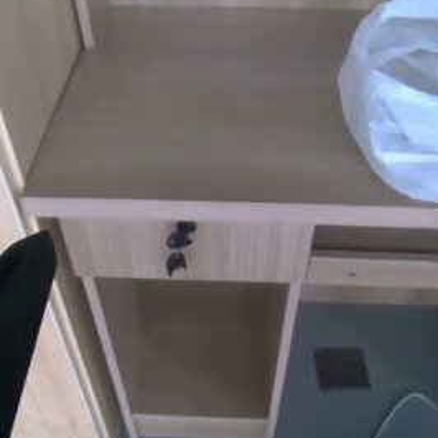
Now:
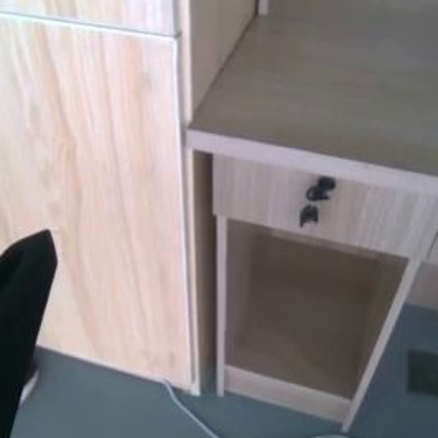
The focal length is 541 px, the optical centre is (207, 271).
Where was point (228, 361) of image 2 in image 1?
[134, 410]
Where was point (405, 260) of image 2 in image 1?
[286, 285]
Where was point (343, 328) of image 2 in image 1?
[245, 345]
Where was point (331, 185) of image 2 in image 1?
[192, 228]
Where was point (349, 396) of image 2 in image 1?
[264, 415]
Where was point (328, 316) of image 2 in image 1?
[228, 336]
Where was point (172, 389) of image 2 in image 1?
out of view
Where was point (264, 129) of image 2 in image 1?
[108, 181]
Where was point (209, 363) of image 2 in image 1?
[115, 416]
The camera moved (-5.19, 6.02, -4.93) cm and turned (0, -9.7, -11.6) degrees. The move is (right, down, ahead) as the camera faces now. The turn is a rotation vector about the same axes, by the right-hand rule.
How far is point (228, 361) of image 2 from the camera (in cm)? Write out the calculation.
Same point in image 1: (134, 410)
Lens distortion: small
With the camera's turn undone = (134, 410) rotated by (0, 9.7, 11.6) degrees = (199, 400)
Shift in y = 400 - 361 = 39 px
Pixels from centre = 400 - 271 = 129 px
Depth = (focal length × move down - pixels from centre × move ahead) / shift = (541 × 6.02 - 129 × (-4.93)) / 39 = (3256.82 - (-635.97)) / 39 = 3892.79 / 39 = 99.8 cm
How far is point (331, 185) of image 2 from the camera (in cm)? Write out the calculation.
Same point in image 1: (192, 228)
Lens distortion: small
With the camera's turn undone = (192, 228) rotated by (0, 9.7, 11.6) degrees = (293, 235)
Shift in y = 235 - 185 = 50 px
Pixels from centre = 235 - 271 = -36 px
Depth = (focal length × move down - pixels from centre × move ahead) / shift = (541 × 6.02 - (-36) × (-4.93)) / 50 = (3256.82 - 177.48) / 50 = 3079.34 / 50 = 61.6 cm
